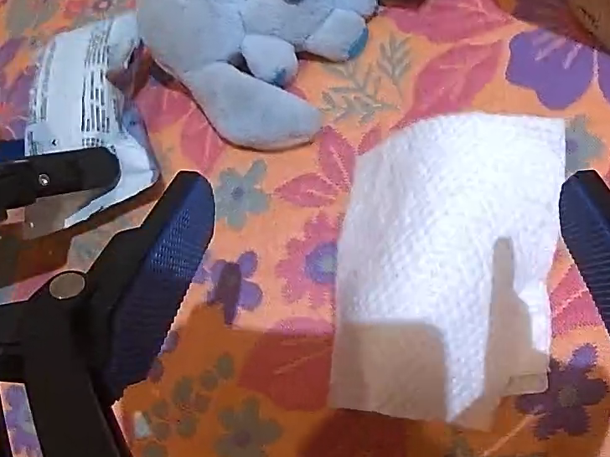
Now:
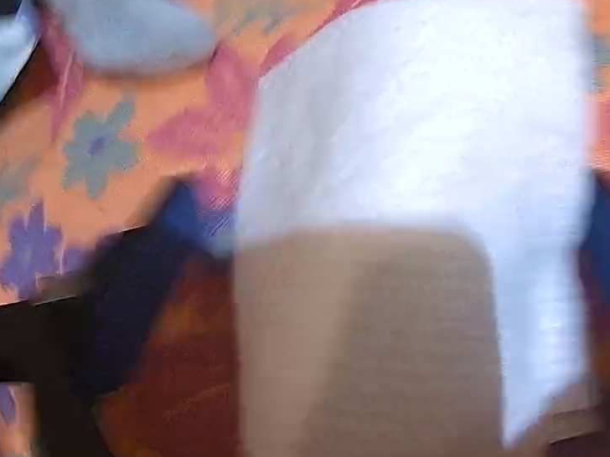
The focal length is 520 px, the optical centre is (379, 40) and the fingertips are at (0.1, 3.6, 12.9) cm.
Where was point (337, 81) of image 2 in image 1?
[408, 165]
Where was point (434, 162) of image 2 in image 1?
[464, 220]
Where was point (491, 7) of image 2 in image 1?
[507, 123]
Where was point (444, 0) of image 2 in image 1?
[477, 117]
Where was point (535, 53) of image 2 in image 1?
[531, 154]
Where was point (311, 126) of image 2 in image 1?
[390, 193]
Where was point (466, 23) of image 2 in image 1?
[490, 133]
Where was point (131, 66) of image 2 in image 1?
[260, 140]
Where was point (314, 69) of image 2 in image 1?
[394, 156]
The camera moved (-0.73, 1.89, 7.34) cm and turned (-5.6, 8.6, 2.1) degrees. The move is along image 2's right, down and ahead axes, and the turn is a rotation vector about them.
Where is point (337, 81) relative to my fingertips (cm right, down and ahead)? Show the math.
In image 1: (408, 165)
Lens distortion: too large to triangulate
Estimated depth ≈ 11.7 cm
Right of the camera = (x - centre x) · depth / focal length = (337 - 379) · 11.7 / 520 = -0.9 cm
Down from the camera = (y - centre y) · depth / focal length = (81 - 40) · 11.7 / 520 = 0.9 cm
From the fingertips = (right, down, depth) - fingertips = (-0.9, 0.9, 11.7) - (0.1, 3.6, 12.9) = (-1.0, -2.7, -1.2) cm
Between the fingers? no
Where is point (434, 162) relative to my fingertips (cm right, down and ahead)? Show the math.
In image 1: (464, 220)
Lens distortion: too large to triangulate
Estimated depth ≈ 9.5 cm
Right of the camera = (x - centre x) · depth / focal length = (434 - 379) · 9.5 / 520 = 1.0 cm
Down from the camera = (y - centre y) · depth / focal length = (162 - 40) · 9.5 / 520 = 2.2 cm
From the fingertips = (right, down, depth) - fingertips = (1.0, 2.2, 9.5) - (0.1, 3.6, 12.9) = (0.9, -1.4, -3.4) cm
Between the fingers? no
